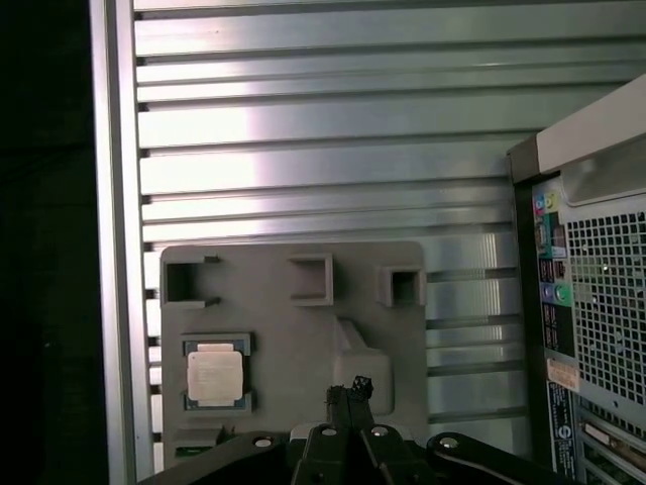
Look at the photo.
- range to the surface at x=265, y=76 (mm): 342
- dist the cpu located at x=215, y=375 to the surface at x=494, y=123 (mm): 313
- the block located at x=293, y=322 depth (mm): 331
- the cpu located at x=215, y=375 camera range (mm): 313
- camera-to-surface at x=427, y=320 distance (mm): 341
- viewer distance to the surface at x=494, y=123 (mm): 344
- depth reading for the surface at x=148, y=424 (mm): 332
